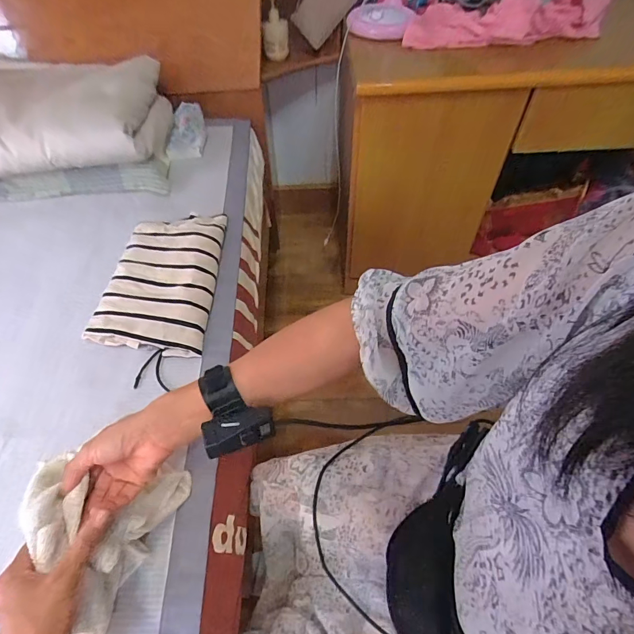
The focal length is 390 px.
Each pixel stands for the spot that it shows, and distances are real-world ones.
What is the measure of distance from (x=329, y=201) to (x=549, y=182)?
0.755 m

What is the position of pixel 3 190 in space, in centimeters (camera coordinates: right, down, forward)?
(-75.7, -29.9, 94.1)

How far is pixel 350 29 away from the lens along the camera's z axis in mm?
1054

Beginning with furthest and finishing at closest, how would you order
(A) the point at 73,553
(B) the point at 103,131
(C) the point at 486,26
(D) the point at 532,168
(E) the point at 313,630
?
(D) the point at 532,168 → (C) the point at 486,26 → (B) the point at 103,131 → (E) the point at 313,630 → (A) the point at 73,553

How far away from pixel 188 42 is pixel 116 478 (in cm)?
108.4

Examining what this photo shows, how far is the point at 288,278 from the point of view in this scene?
147.0cm

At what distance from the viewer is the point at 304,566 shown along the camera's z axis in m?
0.597

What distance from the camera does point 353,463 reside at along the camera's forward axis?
572 millimetres

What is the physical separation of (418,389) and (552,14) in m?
1.010

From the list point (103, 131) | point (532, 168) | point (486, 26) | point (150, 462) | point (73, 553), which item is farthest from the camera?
point (532, 168)

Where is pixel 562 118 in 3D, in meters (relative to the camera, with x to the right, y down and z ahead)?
(0.548, -0.440, 0.939)

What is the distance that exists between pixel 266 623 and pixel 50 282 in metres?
0.766

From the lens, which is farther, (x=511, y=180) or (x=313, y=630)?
(x=511, y=180)

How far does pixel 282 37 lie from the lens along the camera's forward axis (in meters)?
1.172

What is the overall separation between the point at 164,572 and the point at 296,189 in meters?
1.395

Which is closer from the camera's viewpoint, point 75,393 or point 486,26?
point 75,393

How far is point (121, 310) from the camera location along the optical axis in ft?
2.299

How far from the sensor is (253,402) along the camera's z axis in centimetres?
39.9

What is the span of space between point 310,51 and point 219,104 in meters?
0.323

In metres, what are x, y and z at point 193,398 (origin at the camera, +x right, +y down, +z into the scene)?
(-0.130, 0.086, 0.398)

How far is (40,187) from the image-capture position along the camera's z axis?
947 millimetres

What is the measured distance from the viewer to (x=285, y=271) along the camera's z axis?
5.141 feet

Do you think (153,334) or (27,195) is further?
(27,195)
